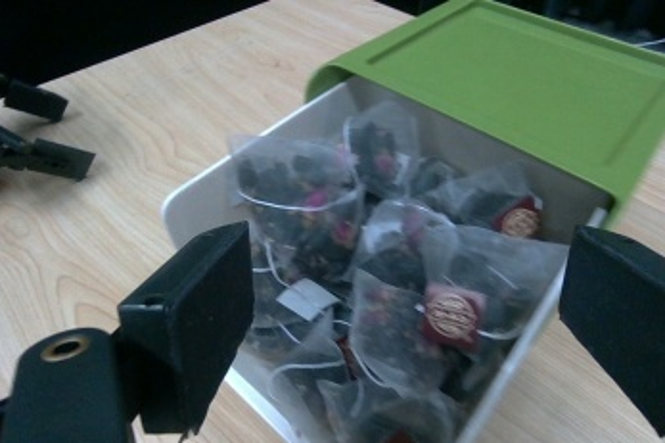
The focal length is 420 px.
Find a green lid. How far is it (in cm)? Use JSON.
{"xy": [562, 91], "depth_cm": 19.2}
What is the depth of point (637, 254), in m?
0.078
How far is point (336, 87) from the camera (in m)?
0.204
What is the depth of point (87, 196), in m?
0.314
